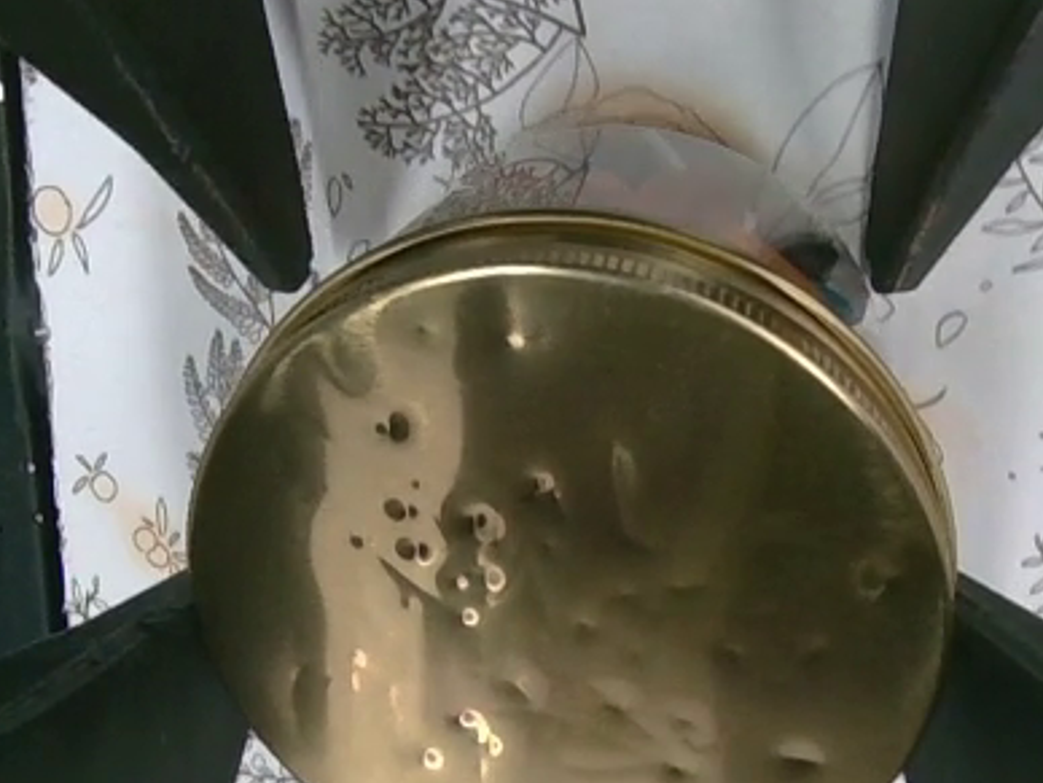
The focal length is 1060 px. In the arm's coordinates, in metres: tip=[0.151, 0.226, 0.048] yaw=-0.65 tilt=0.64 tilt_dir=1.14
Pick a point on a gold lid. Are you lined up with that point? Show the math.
Gold lid: at (576, 569)
Where the gripper would land if it went straight down: (571, 570)
Error right in the picture ≈ 0.007 m
Error up in the picture ≈ 0.015 m
Picture right, in the arm's axes = (cos(yaw), sin(yaw)) = (cos(-0.65), sin(-0.65)) = (0.796, -0.605)
Picture up, in the arm's axes = (-sin(yaw), cos(yaw)) = (0.605, 0.796)
Move = error right × picture right + error up × picture up = 0.007 × (0.796, -0.605) + 0.015 × (0.605, 0.796) = (0.015, 0.008) m
Target = tip + move = (0.151, 0.226) + (0.015, 0.008) = (0.166, 0.234) m
Length of the move = √(0.015² + 0.008²) = 0.017 m
Lined up (within 0.02 m)? 0.017 < 0.02, so yes
